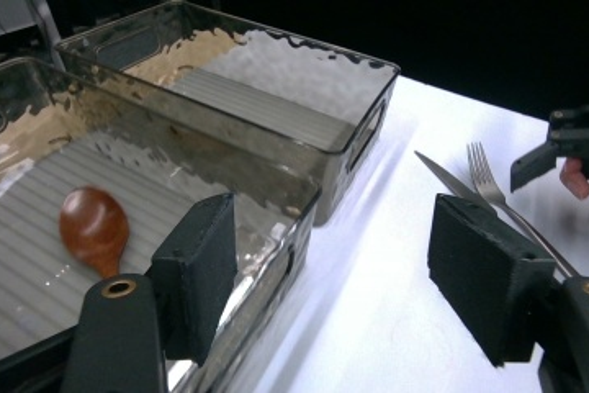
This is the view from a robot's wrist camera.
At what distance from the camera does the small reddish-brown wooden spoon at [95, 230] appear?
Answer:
0.235 m.
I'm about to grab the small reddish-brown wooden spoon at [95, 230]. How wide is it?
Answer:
0.045 m.
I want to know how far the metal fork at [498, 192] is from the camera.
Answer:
0.320 m.
